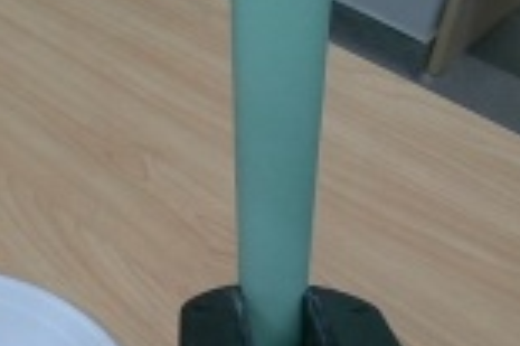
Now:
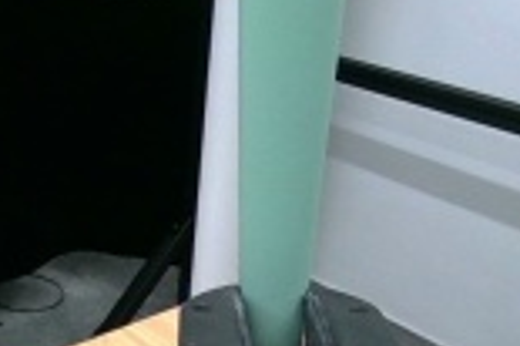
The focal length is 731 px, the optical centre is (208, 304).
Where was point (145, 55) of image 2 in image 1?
out of view
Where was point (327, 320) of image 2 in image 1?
on the gripper
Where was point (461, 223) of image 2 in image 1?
out of view
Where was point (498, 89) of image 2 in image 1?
out of view
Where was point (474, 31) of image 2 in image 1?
out of view
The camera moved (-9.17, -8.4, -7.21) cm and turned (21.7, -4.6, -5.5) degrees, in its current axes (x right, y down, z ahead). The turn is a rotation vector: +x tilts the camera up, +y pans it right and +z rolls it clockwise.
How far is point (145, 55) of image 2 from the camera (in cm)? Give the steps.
Match in image 1: out of view, so can't triangulate
Depth ≈ 174.8 cm
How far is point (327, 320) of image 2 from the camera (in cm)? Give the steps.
Match in image 1: it moves with the camera, so can't triangulate
Depth ≈ 9.6 cm
